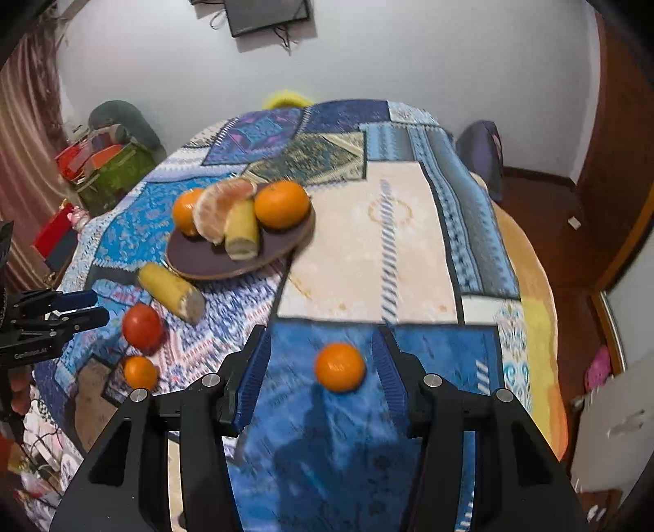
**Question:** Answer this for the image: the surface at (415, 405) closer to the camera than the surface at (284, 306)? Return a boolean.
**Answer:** true

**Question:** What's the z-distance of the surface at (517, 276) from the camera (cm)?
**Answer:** 21.9

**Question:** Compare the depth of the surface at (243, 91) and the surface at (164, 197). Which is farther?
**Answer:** surface at (243, 91)

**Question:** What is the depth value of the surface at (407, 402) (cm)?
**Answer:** 6.8

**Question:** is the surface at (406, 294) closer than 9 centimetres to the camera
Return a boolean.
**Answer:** false

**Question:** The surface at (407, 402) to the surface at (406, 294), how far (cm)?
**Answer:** 16.1

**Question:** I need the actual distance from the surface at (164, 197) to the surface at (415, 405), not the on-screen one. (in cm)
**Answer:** 52.9

